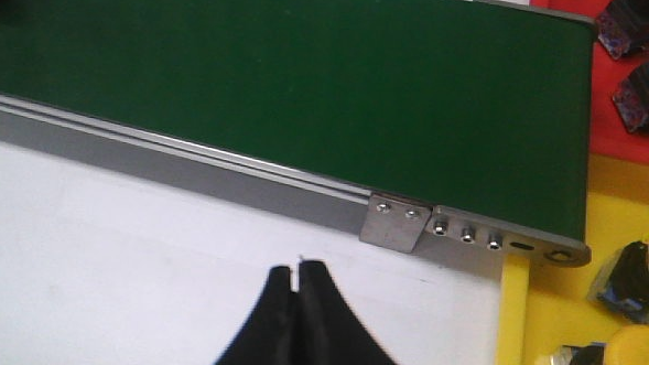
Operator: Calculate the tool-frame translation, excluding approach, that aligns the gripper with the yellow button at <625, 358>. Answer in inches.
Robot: 5.6 to the right, then 3.8 down
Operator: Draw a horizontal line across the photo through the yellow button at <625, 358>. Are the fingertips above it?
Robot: yes
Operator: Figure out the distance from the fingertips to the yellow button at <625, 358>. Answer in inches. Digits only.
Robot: 7.8
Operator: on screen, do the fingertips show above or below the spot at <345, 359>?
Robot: above
